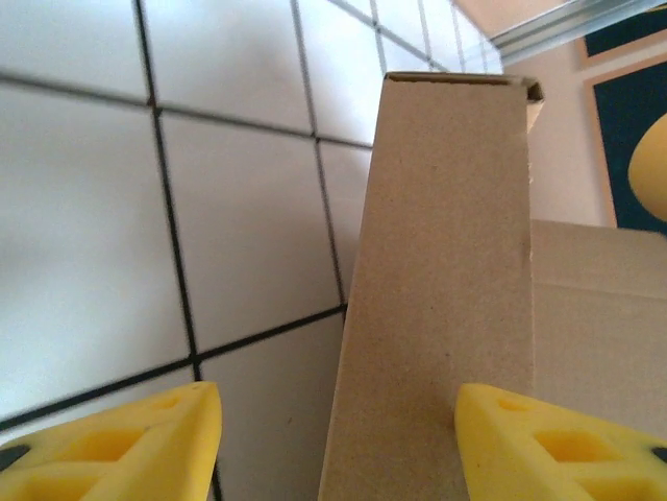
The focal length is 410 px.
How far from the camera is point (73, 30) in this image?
14.1cm

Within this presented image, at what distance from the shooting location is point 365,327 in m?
0.10

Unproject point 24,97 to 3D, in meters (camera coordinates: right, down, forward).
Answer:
(-0.095, -0.048, 0.127)

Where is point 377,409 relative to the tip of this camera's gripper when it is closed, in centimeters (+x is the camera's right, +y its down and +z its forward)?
(1.0, 0.3, 0.4)

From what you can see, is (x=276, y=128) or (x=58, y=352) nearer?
(x=58, y=352)

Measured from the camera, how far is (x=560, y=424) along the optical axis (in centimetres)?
7.1

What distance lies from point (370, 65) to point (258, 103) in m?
0.13

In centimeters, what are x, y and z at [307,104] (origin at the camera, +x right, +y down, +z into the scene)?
(-1.4, -8.6, 23.8)

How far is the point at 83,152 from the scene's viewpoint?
0.14m

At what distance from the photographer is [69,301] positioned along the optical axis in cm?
12.9

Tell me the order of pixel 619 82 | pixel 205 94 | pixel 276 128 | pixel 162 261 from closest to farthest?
pixel 162 261 < pixel 205 94 < pixel 276 128 < pixel 619 82

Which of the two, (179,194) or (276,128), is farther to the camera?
(276,128)

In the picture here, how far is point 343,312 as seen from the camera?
0.785ft

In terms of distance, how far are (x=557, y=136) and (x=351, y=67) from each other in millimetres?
517

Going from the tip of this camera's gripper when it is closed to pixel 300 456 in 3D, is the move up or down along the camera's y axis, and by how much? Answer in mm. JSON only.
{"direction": "down", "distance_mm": 64}

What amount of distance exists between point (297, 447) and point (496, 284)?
0.14 metres

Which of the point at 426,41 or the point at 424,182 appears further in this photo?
the point at 426,41

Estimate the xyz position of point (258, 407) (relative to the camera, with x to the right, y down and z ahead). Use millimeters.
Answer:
(-32, 69, 183)

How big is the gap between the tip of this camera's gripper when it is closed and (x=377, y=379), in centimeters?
1.2

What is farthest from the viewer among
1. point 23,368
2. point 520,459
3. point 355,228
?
point 355,228

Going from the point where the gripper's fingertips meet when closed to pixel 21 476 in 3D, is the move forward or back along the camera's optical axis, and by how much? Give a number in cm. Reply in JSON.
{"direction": "back", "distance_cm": 3.7}

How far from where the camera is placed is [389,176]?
0.12 m

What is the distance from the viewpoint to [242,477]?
6.74 inches

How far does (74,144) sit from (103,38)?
44mm

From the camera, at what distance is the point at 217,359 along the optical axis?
16.9 cm

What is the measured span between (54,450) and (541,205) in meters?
0.73

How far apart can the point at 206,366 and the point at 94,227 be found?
68 mm
